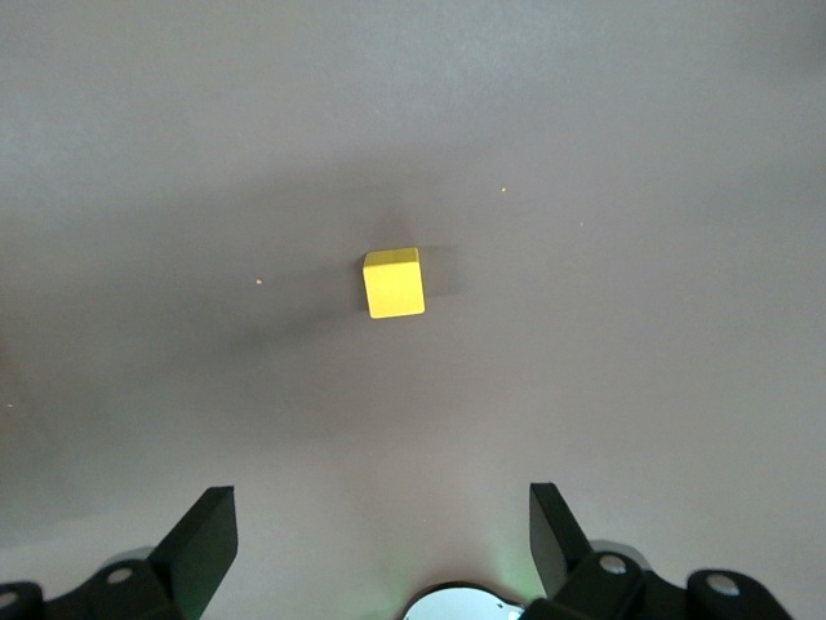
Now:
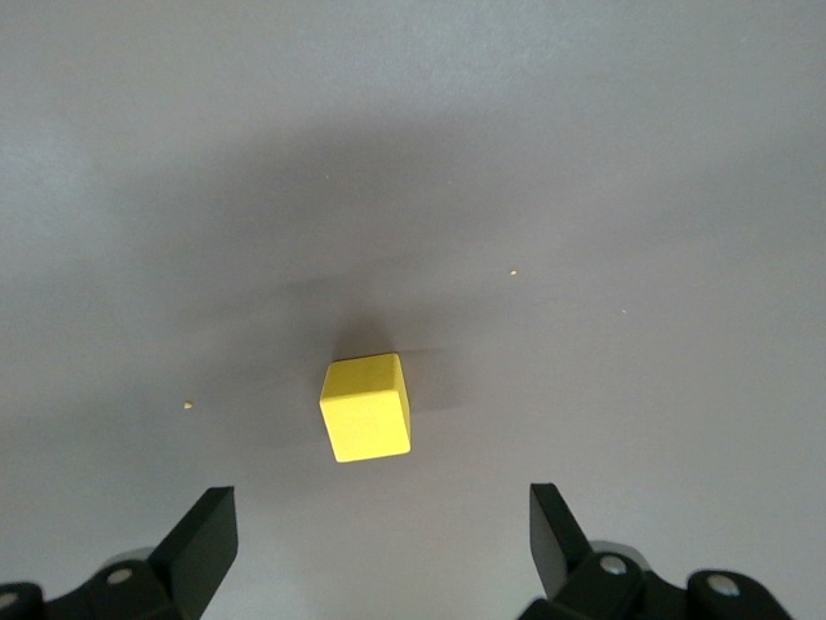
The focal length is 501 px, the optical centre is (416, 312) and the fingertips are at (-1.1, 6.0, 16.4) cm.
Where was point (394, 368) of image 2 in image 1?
[415, 253]
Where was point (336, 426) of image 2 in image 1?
[372, 290]
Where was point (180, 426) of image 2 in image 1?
[250, 299]
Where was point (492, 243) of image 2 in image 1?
[489, 167]
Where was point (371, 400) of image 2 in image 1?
[398, 269]
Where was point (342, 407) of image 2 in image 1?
[377, 274]
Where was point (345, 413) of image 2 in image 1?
[379, 280]
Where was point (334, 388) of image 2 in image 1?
[373, 262]
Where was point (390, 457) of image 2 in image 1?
[410, 316]
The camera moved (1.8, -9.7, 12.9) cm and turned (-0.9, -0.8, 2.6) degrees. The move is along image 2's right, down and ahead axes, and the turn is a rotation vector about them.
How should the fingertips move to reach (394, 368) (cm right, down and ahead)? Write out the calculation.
In image 1: (415, 253)
Lens distortion: small
Without the rotation = (415, 253) rotated by (0.9, 0.8, -2.6) degrees = (419, 245)
Parallax in y = 245 - 368 = -123 px
Pixels from centre = 245 - 312 = -67 px
Depth = (focal length * move down - pixels from centre * move ahead) / parallax = (501 * (-9.7) - (-67) * 12.9) / (-123) = (-4859.7 - (-864.3)) / (-123) = -3995.4 / (-123) = 32.5 cm
Right of the camera = (x - centre x) * depth / focal length = (394 - 416) * 32.5 / 501 = -1.4 cm
Down from the camera = (y - centre y) * depth / focal length = (368 - 312) * 32.5 / 501 = 3.6 cm
From the fingertips = (right, down, depth) - fingertips = (-1.4, 3.6, 32.5) - (-1.1, 6.0, 16.4) = (-0.3, -2.4, 16.1) cm
If I closed now, would that point be between the fingertips? no
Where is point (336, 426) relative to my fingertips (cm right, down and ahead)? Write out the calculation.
In image 1: (372, 290)
Lens distortion: small
Without the rotation = (372, 290) rotated by (0.9, 0.8, -2.6) degrees = (378, 284)
Parallax in y = 284 - 426 = -142 px
Pixels from centre = 284 - 312 = -28 px
Depth = (focal length * move down - pixels from centre * move ahead) / parallax = (501 * (-9.7) - (-28) * 12.9) / (-142) = (-4859.7 - (-361.2)) / (-142) = -4498.5 / (-142) = 31.7 cm
Right of the camera = (x - centre x) * depth / focal length = (336 - 416) * 31.7 / 501 = -5.1 cm
Down from the camera = (y - centre y) * depth / focal length = (426 - 312) * 31.7 / 501 = 7.2 cm
From the fingertips = (right, down, depth) - fingertips = (-5.1, 7.2, 31.7) - (-1.1, 6.0, 16.4) = (-4.0, 1.2, 15.3) cm
If I closed now, would that point be between the fingertips? no
